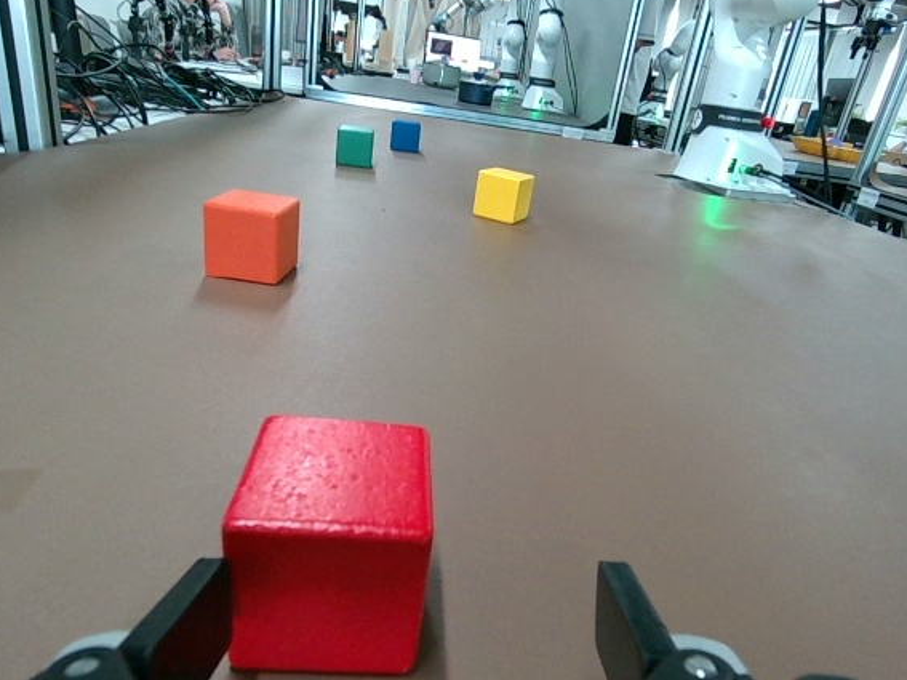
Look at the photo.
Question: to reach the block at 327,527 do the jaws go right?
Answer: No

